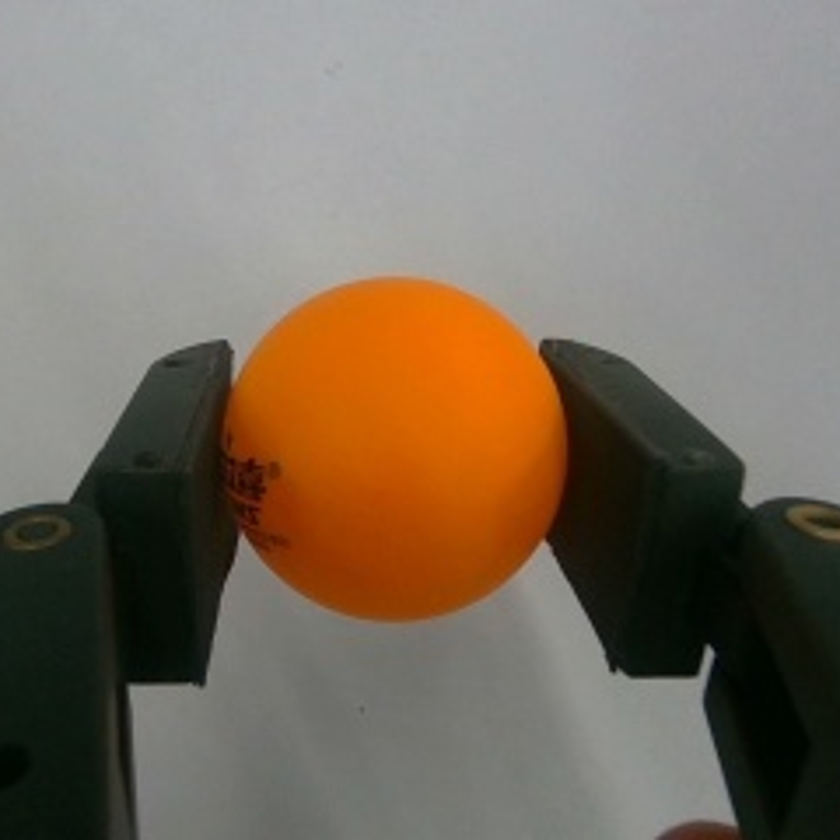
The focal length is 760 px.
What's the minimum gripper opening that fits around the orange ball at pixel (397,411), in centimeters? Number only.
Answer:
4.1
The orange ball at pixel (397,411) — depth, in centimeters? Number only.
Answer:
8.4
